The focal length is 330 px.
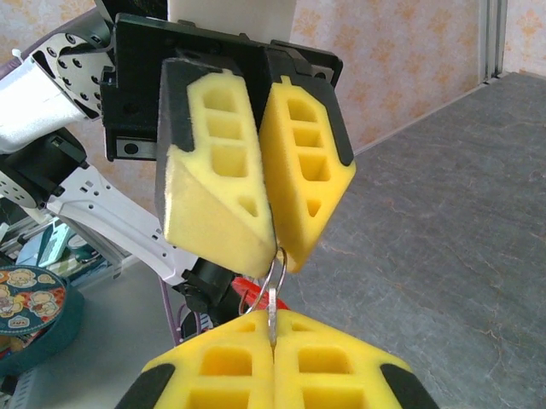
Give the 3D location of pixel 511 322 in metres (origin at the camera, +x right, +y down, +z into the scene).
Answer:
(0.287, 0.148, 0.404)

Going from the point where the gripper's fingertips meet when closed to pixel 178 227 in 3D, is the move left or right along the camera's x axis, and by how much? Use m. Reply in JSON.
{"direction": "left", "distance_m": 0.029}

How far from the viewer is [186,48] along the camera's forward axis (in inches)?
4.70

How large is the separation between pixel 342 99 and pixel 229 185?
729 mm

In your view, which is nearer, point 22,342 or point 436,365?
point 436,365

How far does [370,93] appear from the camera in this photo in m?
0.773

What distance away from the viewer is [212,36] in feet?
0.392

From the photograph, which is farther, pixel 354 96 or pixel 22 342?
pixel 354 96

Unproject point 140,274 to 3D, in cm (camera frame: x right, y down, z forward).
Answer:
(-30.3, 16.3, 74.0)

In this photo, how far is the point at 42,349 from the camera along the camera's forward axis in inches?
24.46

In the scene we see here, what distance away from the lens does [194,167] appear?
87mm

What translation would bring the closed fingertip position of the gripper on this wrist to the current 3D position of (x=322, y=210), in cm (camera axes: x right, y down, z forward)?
(1.3, -3.3, 0.4)

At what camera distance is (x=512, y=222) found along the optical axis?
494 millimetres

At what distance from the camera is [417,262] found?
50.8cm

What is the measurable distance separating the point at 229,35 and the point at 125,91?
45 millimetres

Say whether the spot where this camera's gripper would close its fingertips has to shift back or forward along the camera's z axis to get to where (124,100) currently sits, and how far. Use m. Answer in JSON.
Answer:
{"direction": "forward", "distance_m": 0.036}

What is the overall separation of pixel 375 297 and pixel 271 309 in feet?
1.473

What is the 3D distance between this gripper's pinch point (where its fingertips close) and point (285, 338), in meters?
0.020

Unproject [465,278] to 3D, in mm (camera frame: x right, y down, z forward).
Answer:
(264, 107, 463)

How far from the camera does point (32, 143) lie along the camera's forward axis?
383 mm

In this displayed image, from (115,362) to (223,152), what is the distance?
63.8cm

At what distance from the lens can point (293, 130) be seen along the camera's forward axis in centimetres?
10.9

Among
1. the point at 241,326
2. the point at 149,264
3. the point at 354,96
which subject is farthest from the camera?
the point at 354,96

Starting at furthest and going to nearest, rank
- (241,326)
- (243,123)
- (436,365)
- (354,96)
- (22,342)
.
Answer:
(354,96) → (22,342) → (436,365) → (243,123) → (241,326)

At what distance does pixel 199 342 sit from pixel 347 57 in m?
0.742

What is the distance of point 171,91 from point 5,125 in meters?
0.317

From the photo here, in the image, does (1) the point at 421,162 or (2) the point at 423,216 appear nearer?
(2) the point at 423,216
